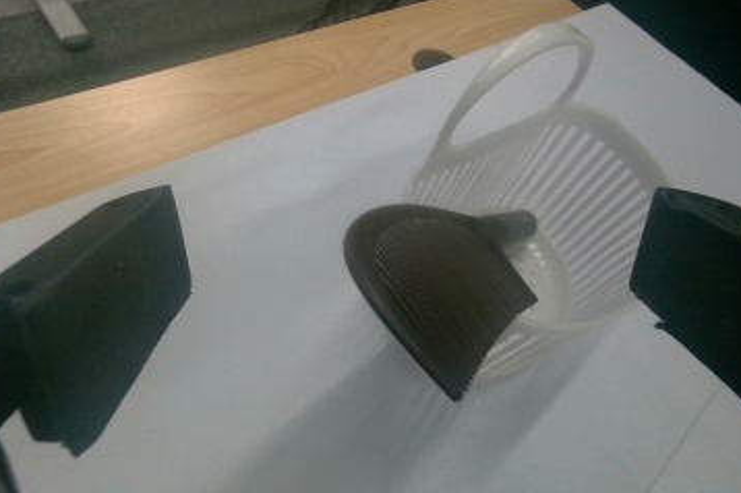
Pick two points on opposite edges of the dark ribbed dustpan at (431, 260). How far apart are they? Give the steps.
True span ≈ 5.1 cm
Edges: (385, 208), (500, 336)
Apparent span = √((500 − 385)² + (336 − 208)²) = 172 px
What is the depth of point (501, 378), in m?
0.24
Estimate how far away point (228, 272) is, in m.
0.24
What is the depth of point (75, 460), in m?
0.18
